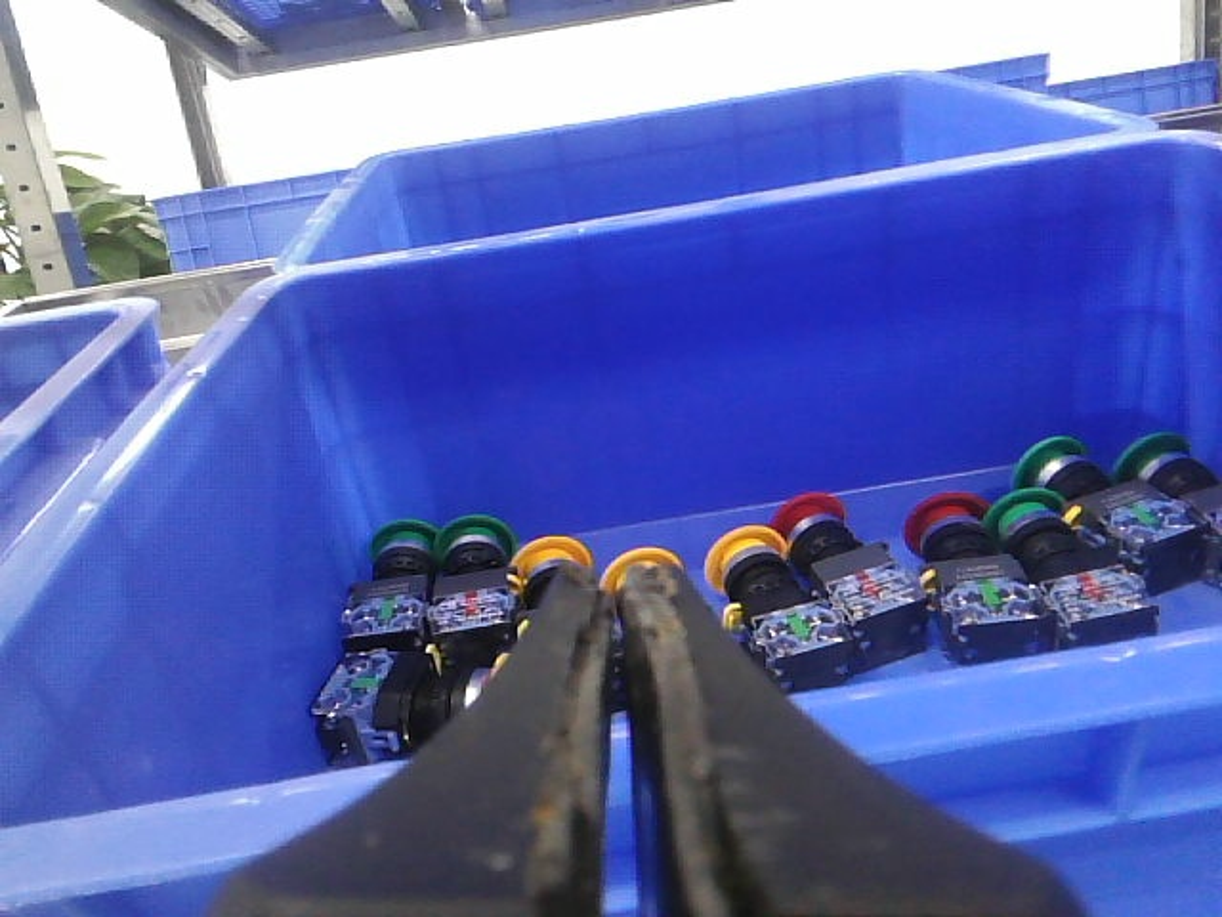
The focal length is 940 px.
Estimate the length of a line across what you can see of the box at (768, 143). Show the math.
Physical size ≈ 42.4 cm
Opposite edges: (314, 216), (1049, 99)
Apparent size = √((1049 − 314)² + (216 − 99)²) = 744 px
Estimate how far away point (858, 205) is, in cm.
41.6
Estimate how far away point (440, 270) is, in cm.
41.3
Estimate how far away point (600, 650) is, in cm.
9.1
